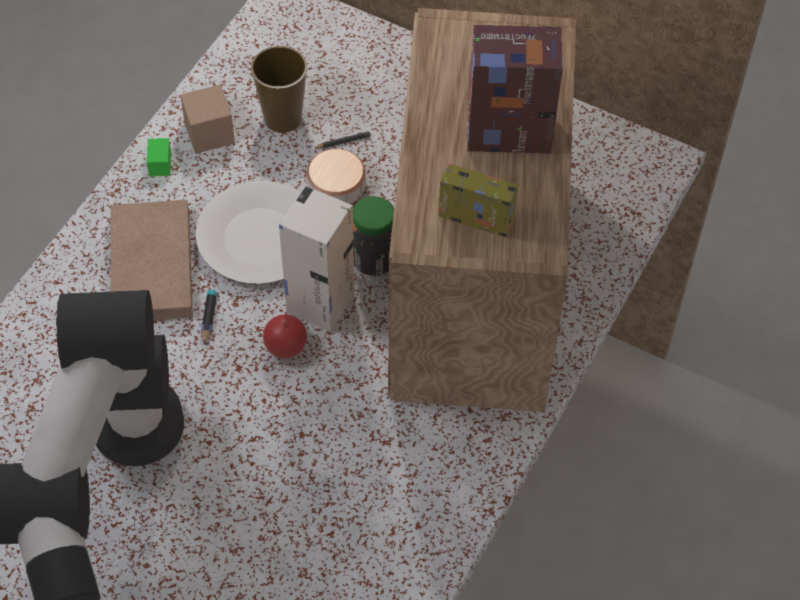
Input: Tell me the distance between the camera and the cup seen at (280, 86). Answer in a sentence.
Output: It's roughly 2.45 meters from the lens.
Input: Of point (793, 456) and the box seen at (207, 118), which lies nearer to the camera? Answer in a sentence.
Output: The box seen at (207, 118) is in front.
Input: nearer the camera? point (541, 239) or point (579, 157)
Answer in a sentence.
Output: Point (541, 239) is closest.
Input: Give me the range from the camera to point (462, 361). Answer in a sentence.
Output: The depth is 2.10 meters.
